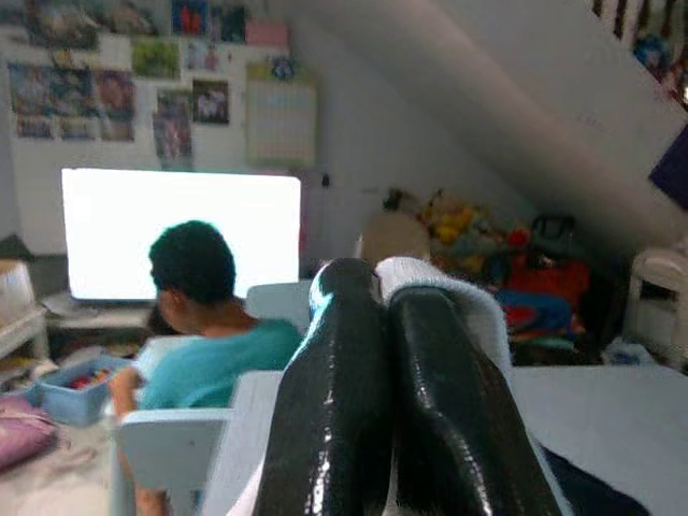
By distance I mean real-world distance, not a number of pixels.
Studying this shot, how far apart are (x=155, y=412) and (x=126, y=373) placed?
0.271 metres

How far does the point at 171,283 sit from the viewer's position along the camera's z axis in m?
0.861

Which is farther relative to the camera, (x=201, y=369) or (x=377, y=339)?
(x=201, y=369)

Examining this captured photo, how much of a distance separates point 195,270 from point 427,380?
85.7 centimetres

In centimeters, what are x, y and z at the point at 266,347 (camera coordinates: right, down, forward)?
(-16.0, 18.5, 87.9)

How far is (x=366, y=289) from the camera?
0.267ft

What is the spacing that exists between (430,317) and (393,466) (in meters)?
0.024

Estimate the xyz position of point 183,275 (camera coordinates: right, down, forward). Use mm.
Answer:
(-319, 39, 857)

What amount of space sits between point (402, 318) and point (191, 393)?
2.724ft

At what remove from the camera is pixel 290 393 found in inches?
2.44

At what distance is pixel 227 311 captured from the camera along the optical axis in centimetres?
90.1

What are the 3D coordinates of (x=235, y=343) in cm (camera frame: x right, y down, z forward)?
(-21.7, 17.3, 86.4)

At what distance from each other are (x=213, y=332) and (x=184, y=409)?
0.510 ft

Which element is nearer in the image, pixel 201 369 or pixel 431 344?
pixel 431 344

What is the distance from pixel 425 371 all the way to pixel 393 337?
12 millimetres

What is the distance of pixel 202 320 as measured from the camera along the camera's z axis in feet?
2.901

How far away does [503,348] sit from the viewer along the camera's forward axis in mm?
81

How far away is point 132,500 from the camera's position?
40.43 inches

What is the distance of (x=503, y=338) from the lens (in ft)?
0.269

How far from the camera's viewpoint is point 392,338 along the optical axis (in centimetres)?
7.3
